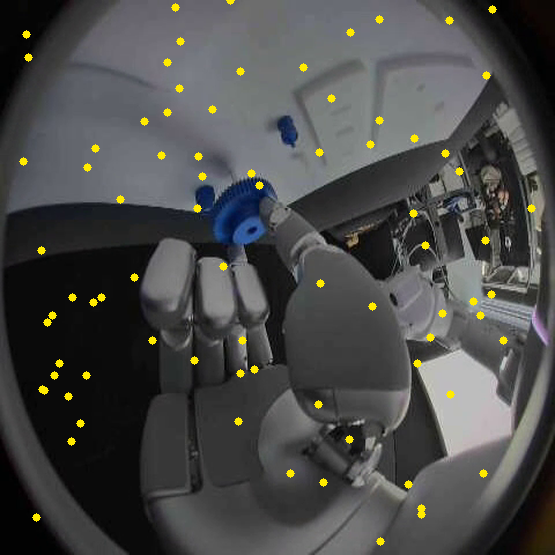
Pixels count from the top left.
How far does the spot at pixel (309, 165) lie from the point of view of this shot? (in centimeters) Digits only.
17.2
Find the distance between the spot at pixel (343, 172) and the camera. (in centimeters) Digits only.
20.4
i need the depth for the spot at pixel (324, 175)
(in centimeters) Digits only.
20.2
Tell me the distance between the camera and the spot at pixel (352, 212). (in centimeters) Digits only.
48.9
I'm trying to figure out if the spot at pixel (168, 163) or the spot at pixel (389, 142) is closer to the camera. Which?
spot at pixel (168, 163)
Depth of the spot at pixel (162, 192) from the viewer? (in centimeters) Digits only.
12.3
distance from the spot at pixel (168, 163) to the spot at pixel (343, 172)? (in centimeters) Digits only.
22.8
